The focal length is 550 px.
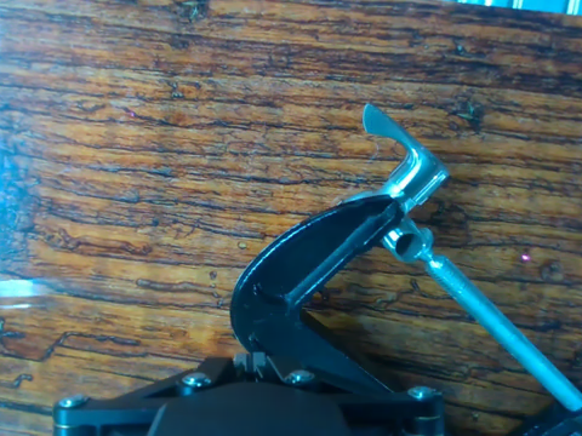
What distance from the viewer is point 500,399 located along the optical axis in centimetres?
44.7

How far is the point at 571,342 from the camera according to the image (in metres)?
0.440

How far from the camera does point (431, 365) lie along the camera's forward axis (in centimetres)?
44.1

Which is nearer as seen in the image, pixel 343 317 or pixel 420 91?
pixel 420 91

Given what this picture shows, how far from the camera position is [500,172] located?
1.367 ft

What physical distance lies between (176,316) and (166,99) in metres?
0.168

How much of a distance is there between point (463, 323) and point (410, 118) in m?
0.165

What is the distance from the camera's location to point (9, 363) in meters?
0.430

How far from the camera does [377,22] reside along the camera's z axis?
39.6cm

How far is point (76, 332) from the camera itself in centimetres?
42.8

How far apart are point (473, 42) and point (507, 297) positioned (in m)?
0.192

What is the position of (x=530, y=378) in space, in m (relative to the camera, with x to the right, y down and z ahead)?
(0.187, 0.126, 0.445)

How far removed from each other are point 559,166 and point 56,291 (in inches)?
15.46

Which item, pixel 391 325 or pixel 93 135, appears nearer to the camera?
pixel 93 135

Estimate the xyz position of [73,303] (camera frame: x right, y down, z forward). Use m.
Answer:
(-0.171, 0.067, 0.424)

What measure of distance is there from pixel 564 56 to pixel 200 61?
10.27 inches

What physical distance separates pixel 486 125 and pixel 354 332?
0.606ft

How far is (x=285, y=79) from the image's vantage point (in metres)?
0.400

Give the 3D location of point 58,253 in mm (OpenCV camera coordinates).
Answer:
(-180, 28, 417)

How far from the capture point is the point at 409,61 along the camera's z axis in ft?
1.316
